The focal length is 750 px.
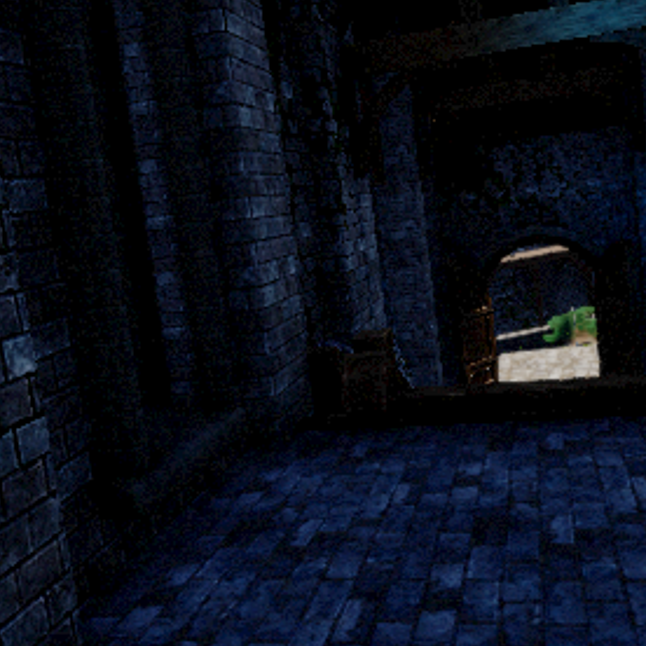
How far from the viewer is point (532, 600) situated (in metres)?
3.51

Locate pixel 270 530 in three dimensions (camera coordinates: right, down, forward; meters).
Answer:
(-0.32, 1.27, 4.70)

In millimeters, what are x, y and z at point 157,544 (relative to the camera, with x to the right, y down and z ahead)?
(-1011, 1360, 4730)

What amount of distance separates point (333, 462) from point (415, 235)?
9.79m

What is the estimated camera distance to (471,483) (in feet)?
16.4

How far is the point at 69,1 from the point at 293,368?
3.73 m

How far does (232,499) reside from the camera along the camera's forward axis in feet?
17.4

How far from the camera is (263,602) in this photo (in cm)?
384

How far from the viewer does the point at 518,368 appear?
67.5ft

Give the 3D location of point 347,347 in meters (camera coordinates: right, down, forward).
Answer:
(0.31, 0.28, 8.98)

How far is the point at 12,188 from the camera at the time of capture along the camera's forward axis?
378cm

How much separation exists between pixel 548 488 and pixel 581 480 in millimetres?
230

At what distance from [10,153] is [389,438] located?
3.67 metres

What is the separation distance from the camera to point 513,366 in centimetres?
2093

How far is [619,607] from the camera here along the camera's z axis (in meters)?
3.36

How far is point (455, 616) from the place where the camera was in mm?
3472

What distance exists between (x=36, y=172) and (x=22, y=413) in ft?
4.49
